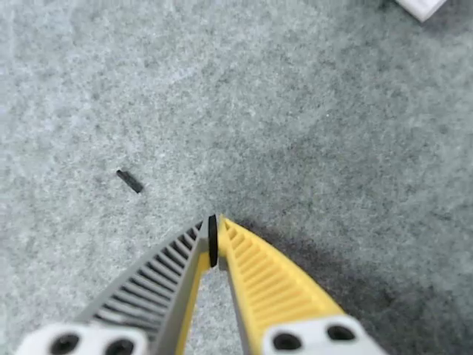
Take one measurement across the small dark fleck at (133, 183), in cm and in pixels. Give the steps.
True size ≈ 1.4 cm
Opposite edges: (119, 169), (141, 191)
Size in the image = √((141 - 119)² + (191 - 169)²) = 31 px
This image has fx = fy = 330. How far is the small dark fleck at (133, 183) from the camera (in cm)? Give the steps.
Distance = focal length · true size / size in the image = 330 · 1.4 / 31 = 14.9 cm
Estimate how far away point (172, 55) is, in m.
0.144
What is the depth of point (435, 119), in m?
0.125
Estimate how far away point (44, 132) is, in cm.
15.1
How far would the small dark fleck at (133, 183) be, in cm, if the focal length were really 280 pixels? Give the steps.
Distance = focal length · true size / size in the image = 280 · 1.4 / 31 = 12.6 cm
